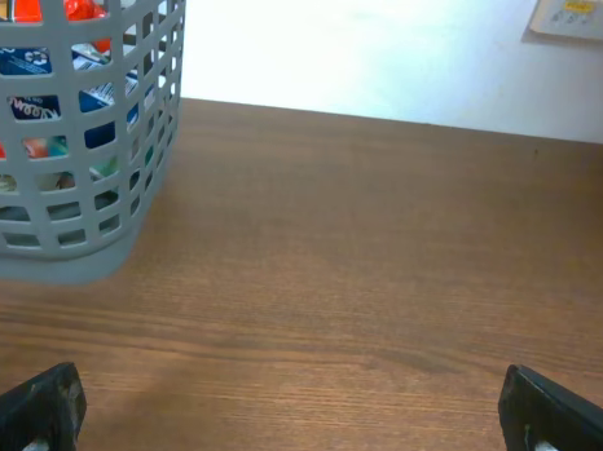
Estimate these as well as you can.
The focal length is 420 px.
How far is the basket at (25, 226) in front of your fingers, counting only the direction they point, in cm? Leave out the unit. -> 16.0
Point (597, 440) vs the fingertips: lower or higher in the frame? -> lower
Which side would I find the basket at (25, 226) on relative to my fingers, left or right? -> left
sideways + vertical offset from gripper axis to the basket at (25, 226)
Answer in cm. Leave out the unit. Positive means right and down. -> [-16.5, 3.3]
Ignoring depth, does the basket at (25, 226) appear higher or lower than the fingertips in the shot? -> higher
